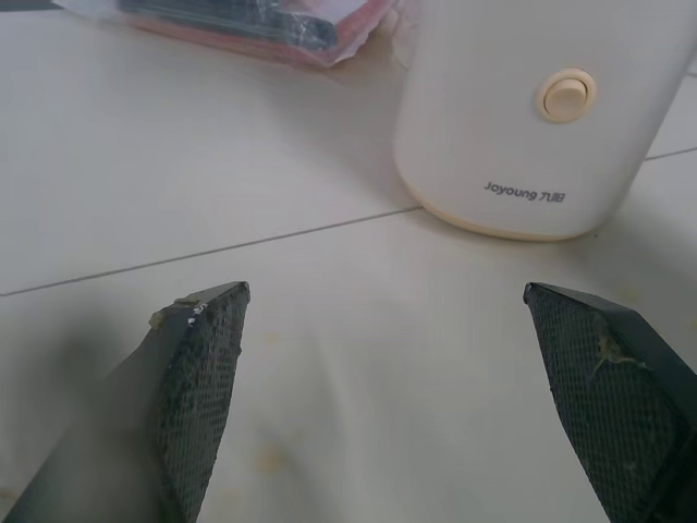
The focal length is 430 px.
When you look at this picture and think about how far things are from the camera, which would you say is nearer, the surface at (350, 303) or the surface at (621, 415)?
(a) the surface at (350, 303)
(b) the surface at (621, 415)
b
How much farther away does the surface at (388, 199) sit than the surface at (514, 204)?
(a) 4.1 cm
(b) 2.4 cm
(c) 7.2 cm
a
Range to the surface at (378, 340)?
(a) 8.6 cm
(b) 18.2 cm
b
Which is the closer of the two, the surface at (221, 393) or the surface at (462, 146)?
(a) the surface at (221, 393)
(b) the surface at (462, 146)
a
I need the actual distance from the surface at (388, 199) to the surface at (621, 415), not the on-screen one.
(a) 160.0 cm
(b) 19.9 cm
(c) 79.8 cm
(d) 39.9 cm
b
